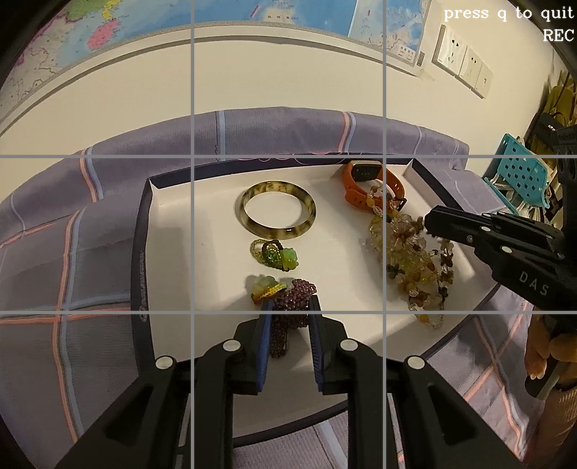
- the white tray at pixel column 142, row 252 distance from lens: 120 mm
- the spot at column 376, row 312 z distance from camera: 141 mm
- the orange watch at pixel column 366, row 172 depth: 217 mm
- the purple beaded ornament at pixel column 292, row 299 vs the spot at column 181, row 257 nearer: The purple beaded ornament at pixel column 292, row 299
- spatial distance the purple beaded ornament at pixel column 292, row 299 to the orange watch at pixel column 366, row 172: 167 mm
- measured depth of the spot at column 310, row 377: 112 mm
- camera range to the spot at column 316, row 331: 90 mm
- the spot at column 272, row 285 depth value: 134 mm
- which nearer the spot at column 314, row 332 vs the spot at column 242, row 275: The spot at column 314, row 332
